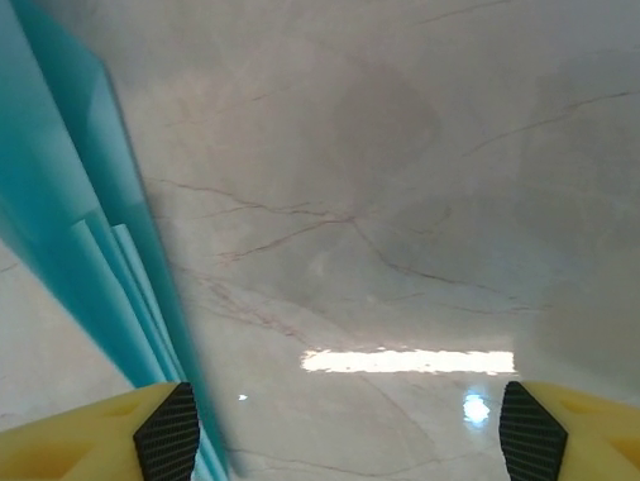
Say the depth of the plane at 70,231. Use m.
0.15 m
What's the camera depth reading for the point at 310,201? Use m.
0.12 m
From where this photo was taken, how far away is the point at 385,46? Use m.
0.11 m
Out of the point at 588,205 and the point at 87,381, which one is the farther away?
the point at 87,381
the camera and the point at 254,247 less than 0.08 m apart?
nope
